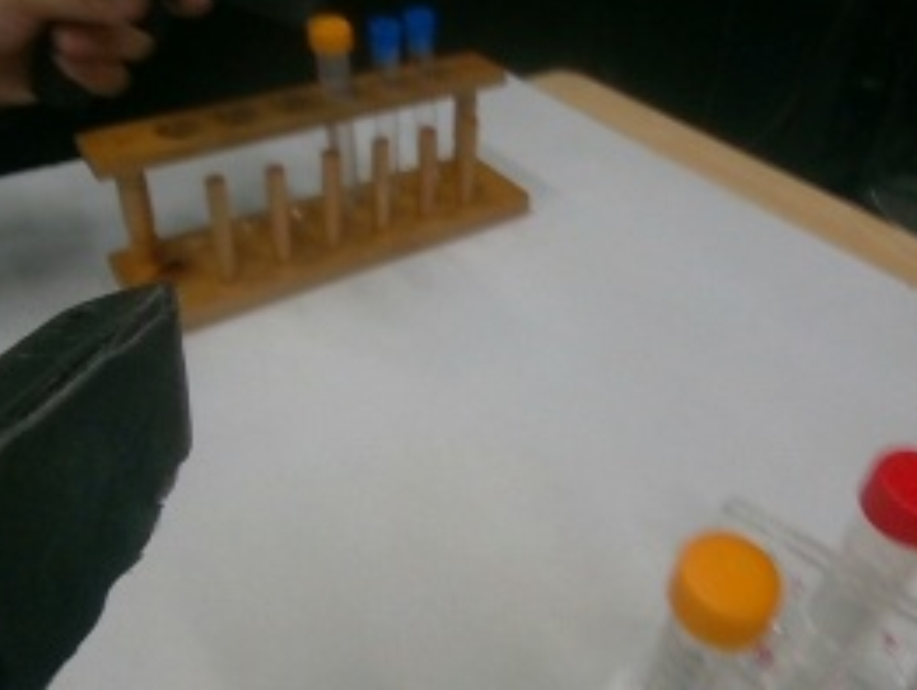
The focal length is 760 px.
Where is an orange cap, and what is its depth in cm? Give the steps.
Pixel: (722, 583)
Endpoints: (711, 641), (740, 536)
Size in the image = √((740 - 711)² + (641 - 536)²) = 109 px
True size ≈ 2.1 cm
Depth = focal length · true size / size in the image = 760 · 2.1 / 109 = 14.6 cm
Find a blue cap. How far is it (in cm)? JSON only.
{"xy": [383, 29], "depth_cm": 40.8}
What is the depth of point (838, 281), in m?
0.451
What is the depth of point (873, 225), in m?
0.546
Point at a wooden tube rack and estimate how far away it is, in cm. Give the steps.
Pixel: (285, 246)
Endpoints: (129, 231), (477, 155)
Size in the image = √((477 - 129)² + (231 - 155)²) = 356 px
True size ≈ 19.8 cm
Depth = focal length · true size / size in the image = 760 · 19.8 / 356 = 42.3 cm
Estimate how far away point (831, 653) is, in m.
0.192
